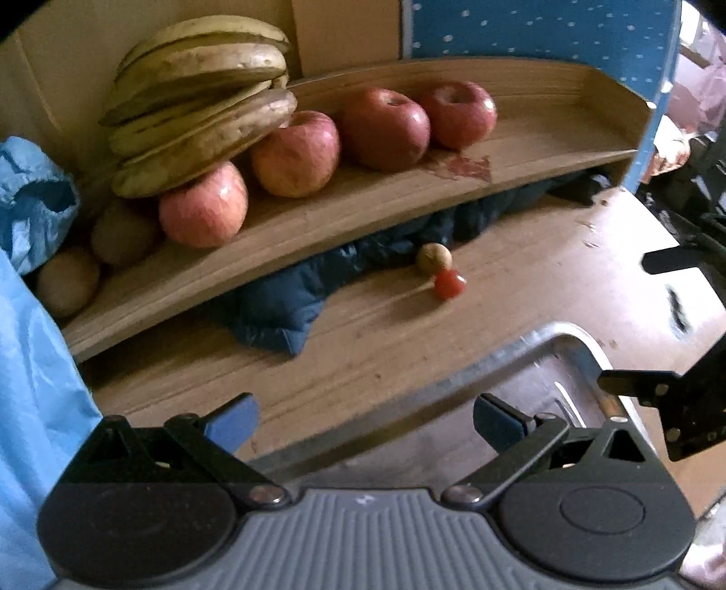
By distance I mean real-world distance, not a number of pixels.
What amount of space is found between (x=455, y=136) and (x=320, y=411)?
0.240m

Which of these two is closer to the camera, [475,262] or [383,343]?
[383,343]

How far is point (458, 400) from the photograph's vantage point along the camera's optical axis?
0.724 feet

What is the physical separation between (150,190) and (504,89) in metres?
0.346

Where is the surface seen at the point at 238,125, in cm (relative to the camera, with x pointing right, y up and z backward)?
(-7.2, 10.7, -15.8)

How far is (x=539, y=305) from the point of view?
0.861ft

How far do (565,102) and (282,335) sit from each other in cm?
44.5

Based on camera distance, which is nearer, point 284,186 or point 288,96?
point 288,96

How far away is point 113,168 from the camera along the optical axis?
17.8 centimetres

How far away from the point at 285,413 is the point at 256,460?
43mm

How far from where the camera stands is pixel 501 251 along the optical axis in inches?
11.50

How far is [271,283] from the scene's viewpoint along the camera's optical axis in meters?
0.231

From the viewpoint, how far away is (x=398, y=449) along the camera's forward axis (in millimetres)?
211

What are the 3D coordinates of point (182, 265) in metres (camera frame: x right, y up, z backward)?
(-0.132, 0.036, -0.214)

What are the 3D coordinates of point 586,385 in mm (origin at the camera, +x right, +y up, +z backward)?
(174, -56, -222)

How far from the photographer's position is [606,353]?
0.770ft

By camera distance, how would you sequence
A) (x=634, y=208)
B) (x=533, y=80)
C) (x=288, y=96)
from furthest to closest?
(x=634, y=208) > (x=533, y=80) > (x=288, y=96)

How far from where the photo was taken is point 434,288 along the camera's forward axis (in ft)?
0.859

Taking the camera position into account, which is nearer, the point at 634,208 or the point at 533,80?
the point at 533,80

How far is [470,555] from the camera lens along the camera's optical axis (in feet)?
0.132

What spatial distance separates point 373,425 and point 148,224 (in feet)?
0.698

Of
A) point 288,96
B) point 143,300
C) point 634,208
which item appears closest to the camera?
point 288,96

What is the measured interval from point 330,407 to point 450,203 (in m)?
0.176
